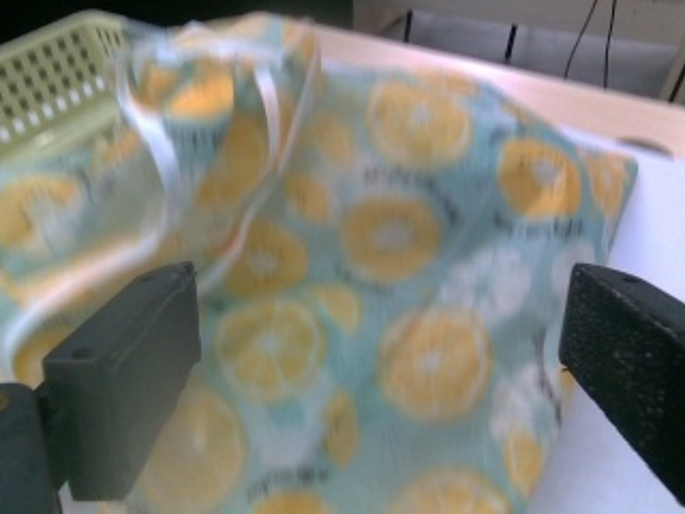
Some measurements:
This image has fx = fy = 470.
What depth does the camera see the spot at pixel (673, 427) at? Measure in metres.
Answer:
0.072 m
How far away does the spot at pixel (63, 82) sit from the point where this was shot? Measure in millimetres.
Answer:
454 mm
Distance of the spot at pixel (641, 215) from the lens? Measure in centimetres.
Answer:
29.4 cm
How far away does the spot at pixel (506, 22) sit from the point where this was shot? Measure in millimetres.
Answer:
1423 mm
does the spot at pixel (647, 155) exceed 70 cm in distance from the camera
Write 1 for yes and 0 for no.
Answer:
0
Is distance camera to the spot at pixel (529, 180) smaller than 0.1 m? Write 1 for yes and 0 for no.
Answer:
0
